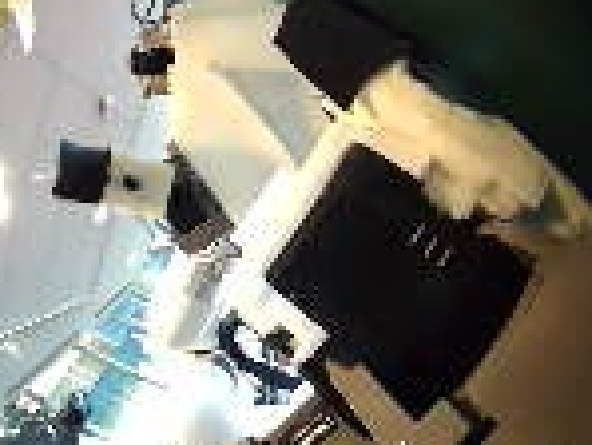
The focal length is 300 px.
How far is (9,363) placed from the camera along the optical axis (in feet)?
5.219

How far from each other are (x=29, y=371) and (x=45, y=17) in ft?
10.559

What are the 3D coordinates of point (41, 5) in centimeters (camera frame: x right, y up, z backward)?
(-141.9, 150.6, -120.2)

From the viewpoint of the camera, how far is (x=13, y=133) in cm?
128.3

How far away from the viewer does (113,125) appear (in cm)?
254.5

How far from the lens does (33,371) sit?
1.980 metres

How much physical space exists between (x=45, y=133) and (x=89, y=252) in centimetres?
152.9

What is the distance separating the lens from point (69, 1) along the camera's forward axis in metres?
1.446

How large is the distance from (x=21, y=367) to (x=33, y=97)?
8.180 ft

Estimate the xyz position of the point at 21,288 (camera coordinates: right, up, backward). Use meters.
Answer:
(-2.102, -0.528, -1.643)

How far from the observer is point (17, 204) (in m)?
1.458

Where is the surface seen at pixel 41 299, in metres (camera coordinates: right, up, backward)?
(-2.210, -0.716, -1.958)

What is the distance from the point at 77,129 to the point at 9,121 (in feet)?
2.537

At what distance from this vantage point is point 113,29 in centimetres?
210.0

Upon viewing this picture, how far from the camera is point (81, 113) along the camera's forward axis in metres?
1.987

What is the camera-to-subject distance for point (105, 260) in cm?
308.1
